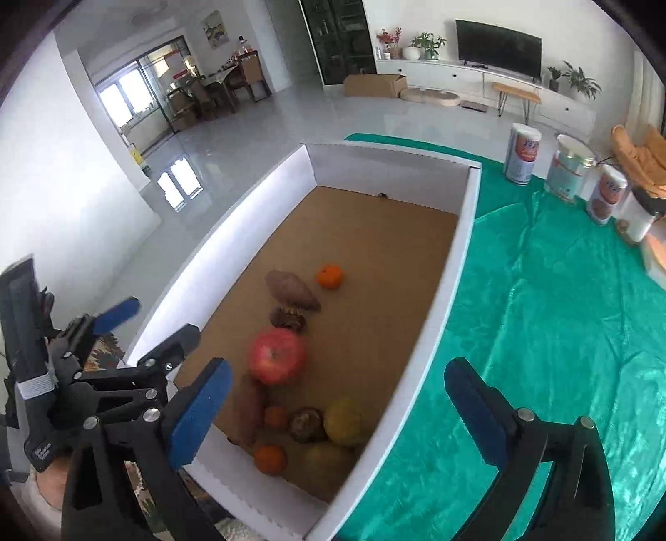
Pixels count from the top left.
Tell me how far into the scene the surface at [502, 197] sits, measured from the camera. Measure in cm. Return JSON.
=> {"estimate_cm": 38.7}
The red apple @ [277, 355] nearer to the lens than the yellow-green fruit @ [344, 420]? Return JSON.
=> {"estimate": false}
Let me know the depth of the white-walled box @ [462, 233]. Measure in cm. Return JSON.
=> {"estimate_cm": 23.8}
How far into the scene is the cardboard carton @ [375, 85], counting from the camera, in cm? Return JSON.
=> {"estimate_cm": 202.5}
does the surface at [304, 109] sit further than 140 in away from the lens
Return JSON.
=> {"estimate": false}
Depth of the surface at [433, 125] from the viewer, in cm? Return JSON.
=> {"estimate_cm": 162.1}
